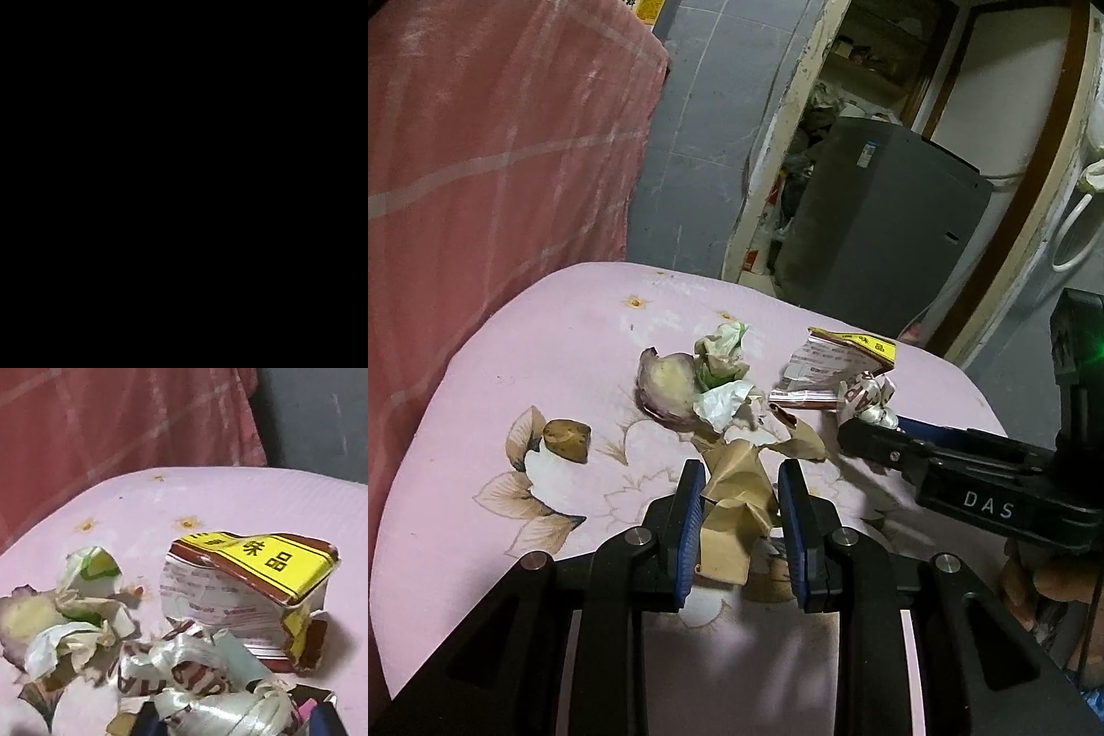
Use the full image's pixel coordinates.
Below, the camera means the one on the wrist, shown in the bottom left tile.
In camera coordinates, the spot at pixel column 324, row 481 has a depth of 0.228 m.
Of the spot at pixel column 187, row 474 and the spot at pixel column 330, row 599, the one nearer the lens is the spot at pixel column 330, row 599.
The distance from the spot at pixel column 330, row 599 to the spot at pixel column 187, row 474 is 0.147 m.
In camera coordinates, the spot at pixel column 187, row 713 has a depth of 0.103 m.
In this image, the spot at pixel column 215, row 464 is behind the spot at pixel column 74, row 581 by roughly 0.332 m.
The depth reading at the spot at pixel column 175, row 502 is 0.243 m.
